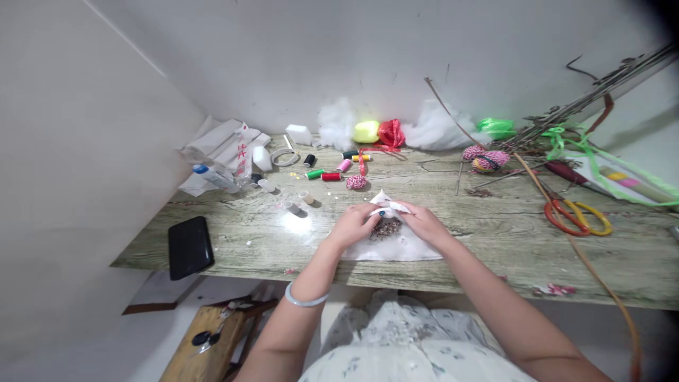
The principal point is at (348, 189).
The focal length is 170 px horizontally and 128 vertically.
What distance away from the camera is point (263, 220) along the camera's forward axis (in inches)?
16.00

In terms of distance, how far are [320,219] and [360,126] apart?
38.8cm

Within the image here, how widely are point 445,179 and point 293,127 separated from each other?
491 mm

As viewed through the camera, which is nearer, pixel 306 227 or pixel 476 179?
pixel 306 227

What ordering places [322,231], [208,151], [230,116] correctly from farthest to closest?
1. [230,116]
2. [208,151]
3. [322,231]

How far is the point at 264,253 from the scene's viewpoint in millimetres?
355

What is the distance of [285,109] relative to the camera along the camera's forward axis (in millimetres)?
527

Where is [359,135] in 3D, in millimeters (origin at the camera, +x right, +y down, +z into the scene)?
(33, -224, 518)

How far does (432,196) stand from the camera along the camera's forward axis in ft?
1.364

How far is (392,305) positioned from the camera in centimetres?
35.9

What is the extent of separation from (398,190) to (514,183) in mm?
296

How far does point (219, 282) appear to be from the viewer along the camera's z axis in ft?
3.213

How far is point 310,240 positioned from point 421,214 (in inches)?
9.47

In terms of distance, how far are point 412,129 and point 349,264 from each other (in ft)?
1.685

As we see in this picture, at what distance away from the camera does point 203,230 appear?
0.390 metres

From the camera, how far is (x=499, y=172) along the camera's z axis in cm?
44.9

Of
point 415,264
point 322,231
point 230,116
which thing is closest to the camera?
point 415,264

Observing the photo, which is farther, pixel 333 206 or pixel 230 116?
pixel 230 116

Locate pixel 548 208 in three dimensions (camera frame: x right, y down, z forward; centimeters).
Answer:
(44.4, 5.4, 36.9)

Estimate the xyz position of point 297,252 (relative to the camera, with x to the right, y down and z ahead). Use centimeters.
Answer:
(-10.7, 17.5, 35.0)

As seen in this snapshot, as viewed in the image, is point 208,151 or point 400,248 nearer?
point 400,248

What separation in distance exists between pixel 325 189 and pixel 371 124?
309 millimetres

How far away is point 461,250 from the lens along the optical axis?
0.859 ft
